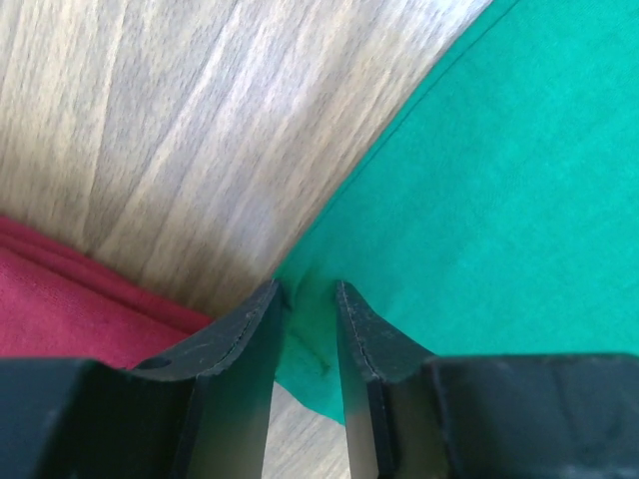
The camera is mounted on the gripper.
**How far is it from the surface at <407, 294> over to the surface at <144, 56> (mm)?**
124 mm

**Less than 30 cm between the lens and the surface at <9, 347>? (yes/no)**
yes

